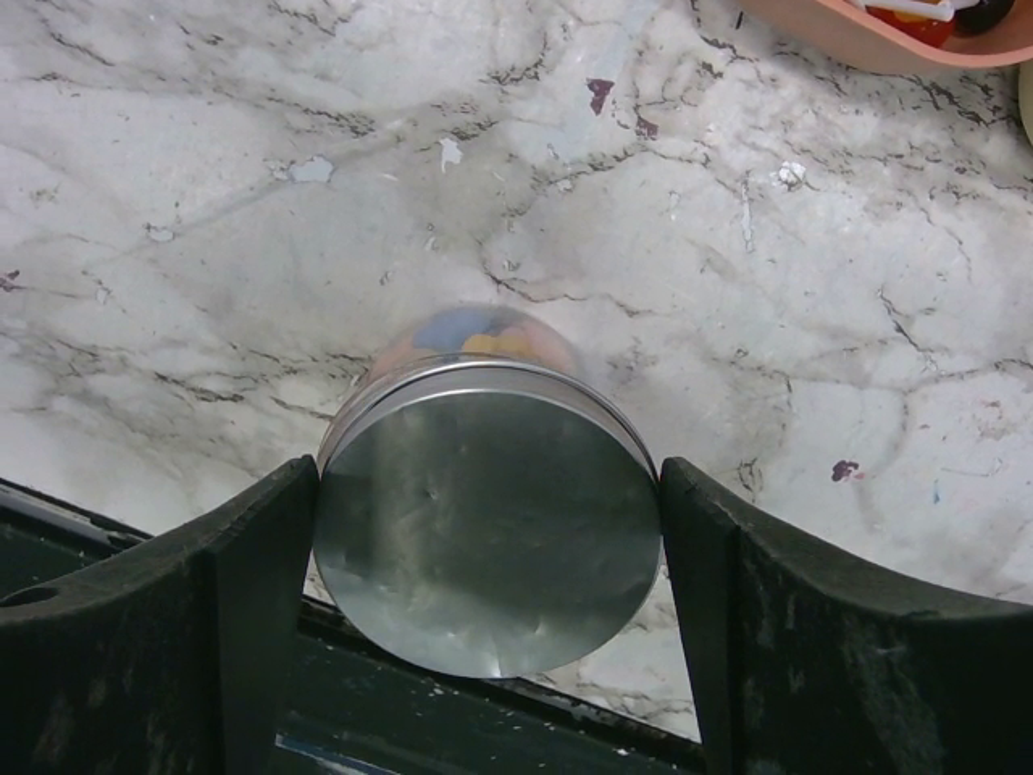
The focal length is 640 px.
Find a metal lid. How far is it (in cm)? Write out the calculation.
Position in the image: (485, 533)
Edge pixels: (349, 618), (609, 403)
Size in pixels = sqrt((609 - 349)**2 + (618 - 403)**2) = 337 px
True size ~ 7.8 cm
Depth = focal length * true size / size in pixels = 640 * 7.8 / 337 = 14.8 cm
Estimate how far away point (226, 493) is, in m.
0.232
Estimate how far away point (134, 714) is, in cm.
7.1
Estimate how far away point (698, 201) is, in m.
0.190
